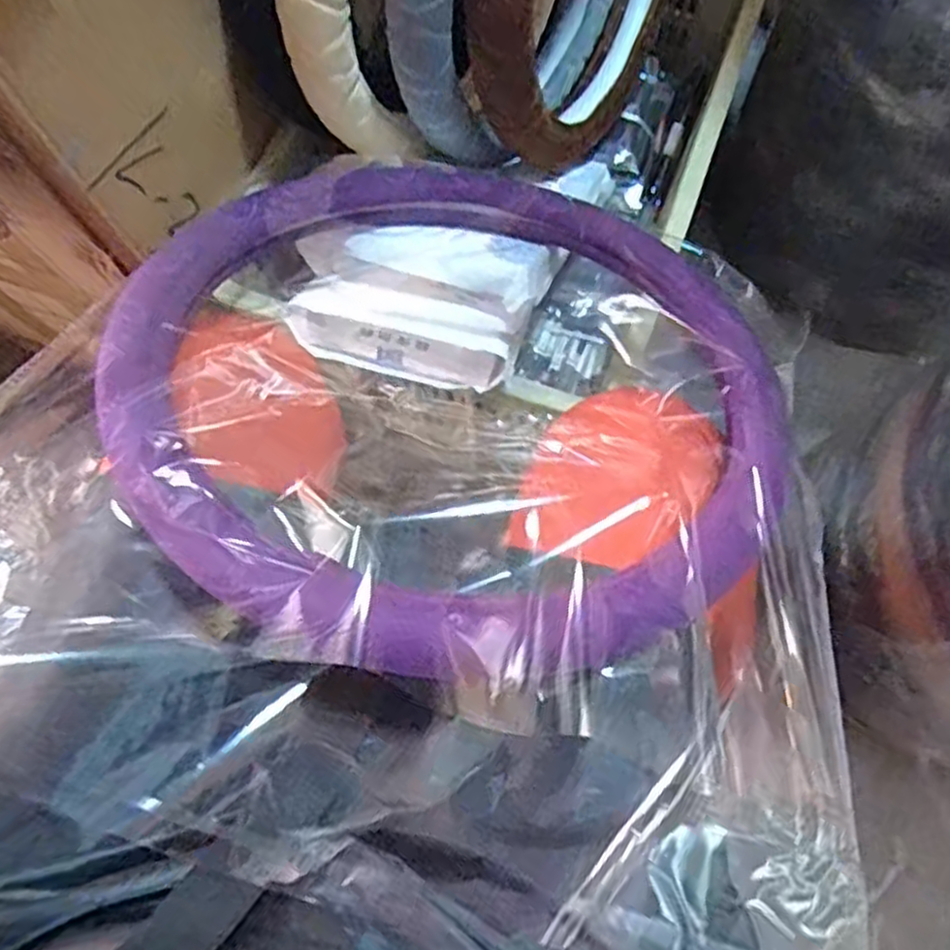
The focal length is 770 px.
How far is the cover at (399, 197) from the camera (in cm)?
44.7
